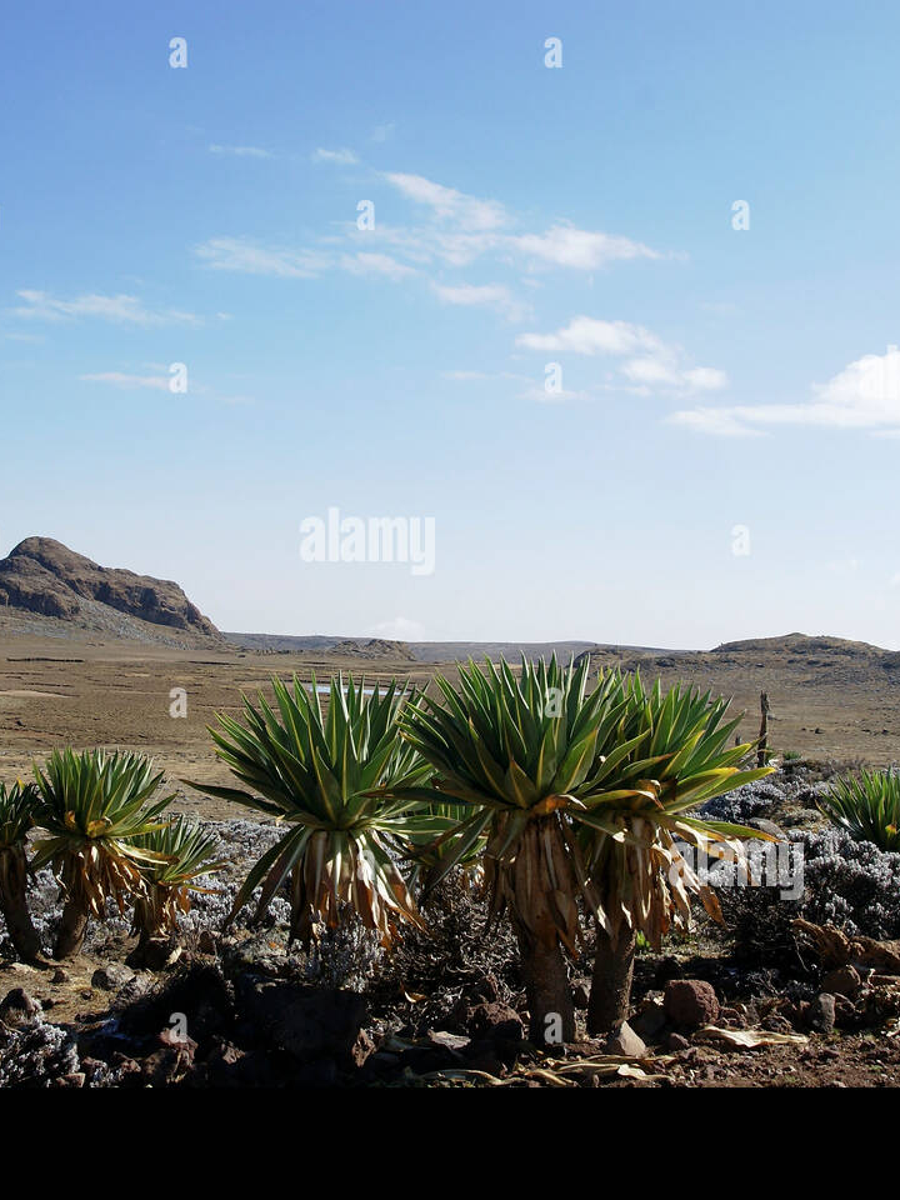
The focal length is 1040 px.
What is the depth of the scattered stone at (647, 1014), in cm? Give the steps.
Edge pixels: (650, 991), (650, 1044)
Physical span ≈ 30.3 cm
Span in the image = 1044 - 991 = 53 px
Depth = focal length * physical span / span in the image = 1040 * 30.3 / 53 = 594.6 cm
